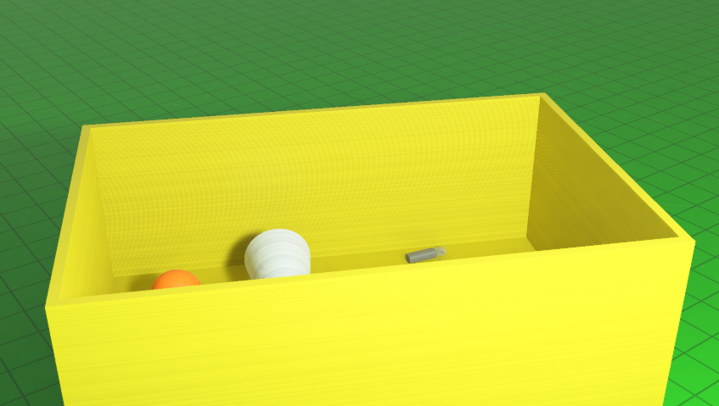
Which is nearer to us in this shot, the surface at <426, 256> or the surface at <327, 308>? The surface at <327, 308>.
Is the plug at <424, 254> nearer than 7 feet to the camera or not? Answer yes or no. Yes.
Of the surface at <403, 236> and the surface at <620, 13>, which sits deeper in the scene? The surface at <620, 13>.
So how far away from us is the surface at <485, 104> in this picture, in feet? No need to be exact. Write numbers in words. Four feet.
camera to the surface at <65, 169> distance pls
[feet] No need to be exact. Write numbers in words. Five feet.
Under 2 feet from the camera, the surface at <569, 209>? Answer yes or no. No.
